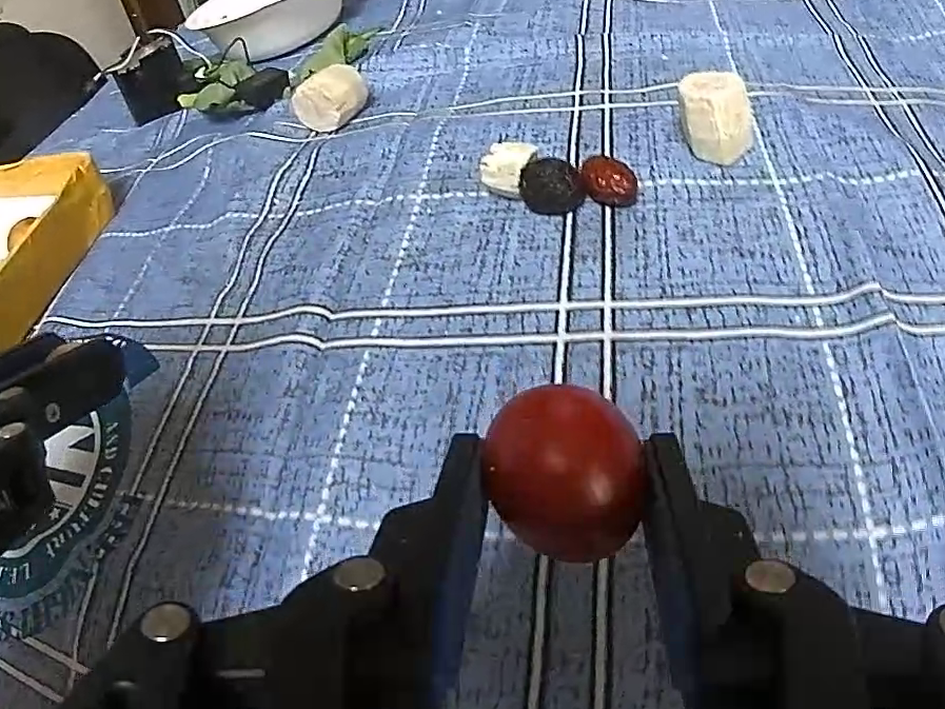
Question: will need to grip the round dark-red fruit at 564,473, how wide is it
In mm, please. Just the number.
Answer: 26

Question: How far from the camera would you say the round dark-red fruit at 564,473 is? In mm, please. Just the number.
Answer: 97

